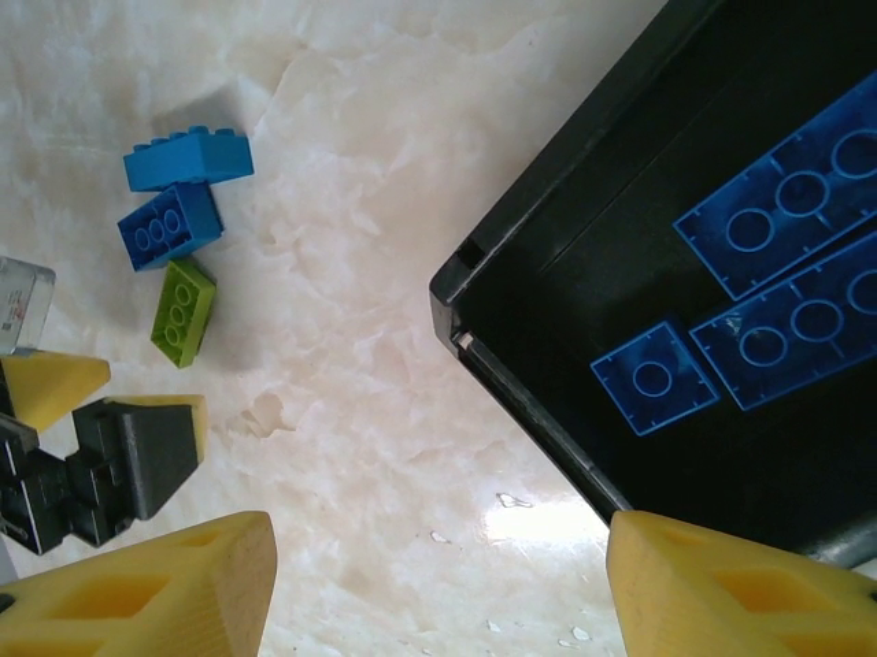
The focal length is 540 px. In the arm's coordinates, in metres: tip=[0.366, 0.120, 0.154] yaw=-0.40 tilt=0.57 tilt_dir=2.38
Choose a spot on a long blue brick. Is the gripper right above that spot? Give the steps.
Long blue brick: at (809, 327)
Spot straight below the gripper: (611, 361)
Offset right in the image ~ 0.056 m
Offset up in the image ~ 0.019 m
Image right, in the arm's axes = (cos(yaw), sin(yaw)) = (cos(-0.40), sin(-0.40)) = (0.921, -0.389)
Image up, in the arm's axes = (-sin(yaw), cos(yaw)) = (0.389, 0.921)
Move = offset right * image right + offset up * image up = 0.056 * (0.921, -0.389) + 0.019 * (0.389, 0.921) = (0.059, -0.004) m
Goal = tip + move = (0.366, 0.120) + (0.059, -0.004) = (0.425, 0.116) m
Distance to move = sqrt(0.059**2 + (-0.004)**2) = 0.059 m
Lined up (within 0.02 m)? 0.059 >= 0.02, so no
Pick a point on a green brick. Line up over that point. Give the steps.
Green brick: at (187, 290)
Spot straight below the gripper: (611, 361)
Offset right in the image ~ -0.250 m
Offset up in the image ~ 0.002 m
Image right, in the arm's axes = (cos(yaw), sin(yaw)) = (cos(-0.40), sin(-0.40)) = (0.921, -0.389)
Image up, in the arm's axes = (-sin(yaw), cos(yaw)) = (0.389, 0.921)
Move = offset right * image right + offset up * image up = -0.250 * (0.921, -0.389) + 0.002 * (0.389, 0.921) = (-0.229, 0.099) m
Goal = tip + move = (0.366, 0.120) + (-0.229, 0.099) = (0.137, 0.219) m
Distance to move = sqrt((-0.229)**2 + 0.099**2) = 0.249 m
Lined up before moving (within 0.02 m)? 0.249 >= 0.02, so no
